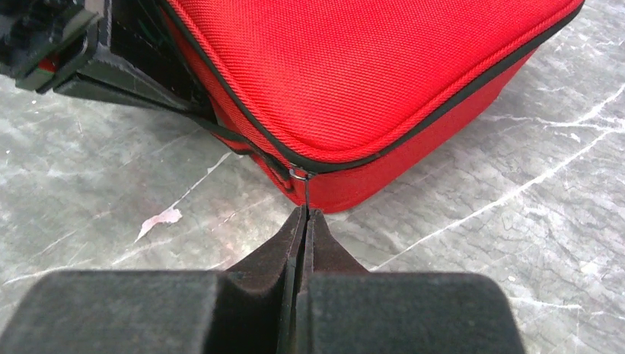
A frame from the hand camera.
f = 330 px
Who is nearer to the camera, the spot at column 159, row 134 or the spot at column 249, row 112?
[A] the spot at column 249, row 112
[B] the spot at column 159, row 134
[A]
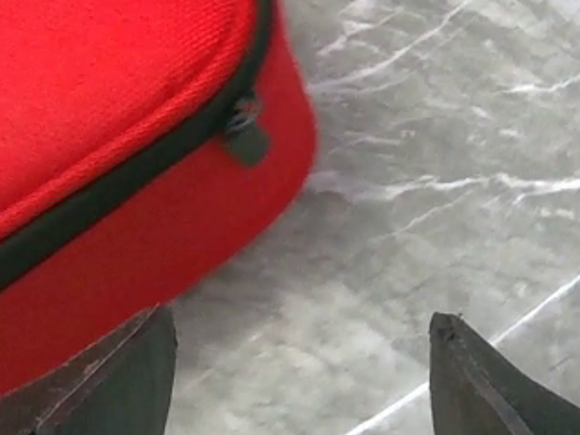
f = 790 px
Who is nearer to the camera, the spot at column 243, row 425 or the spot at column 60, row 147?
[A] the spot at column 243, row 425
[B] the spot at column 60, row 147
[B]
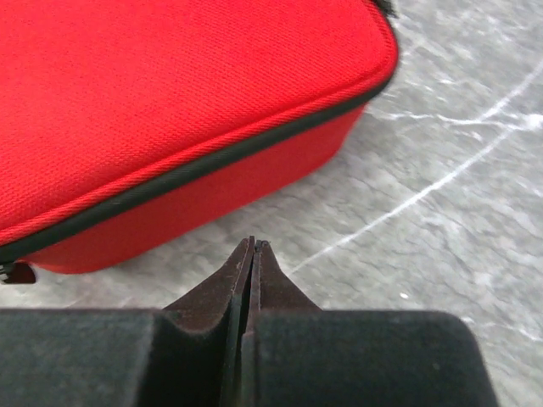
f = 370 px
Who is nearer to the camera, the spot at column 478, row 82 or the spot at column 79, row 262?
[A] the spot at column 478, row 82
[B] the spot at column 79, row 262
[B]
